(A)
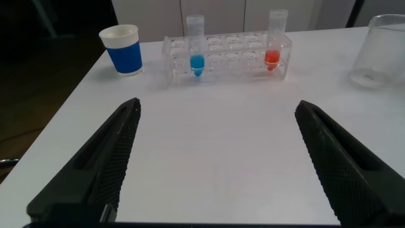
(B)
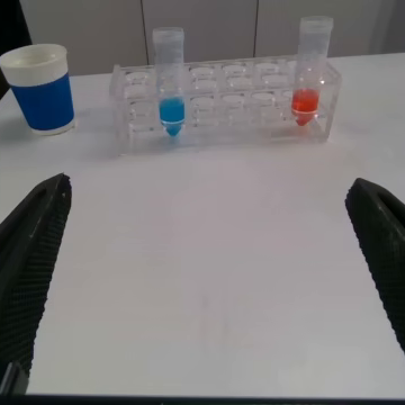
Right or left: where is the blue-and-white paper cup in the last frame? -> left
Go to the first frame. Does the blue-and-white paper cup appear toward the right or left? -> left
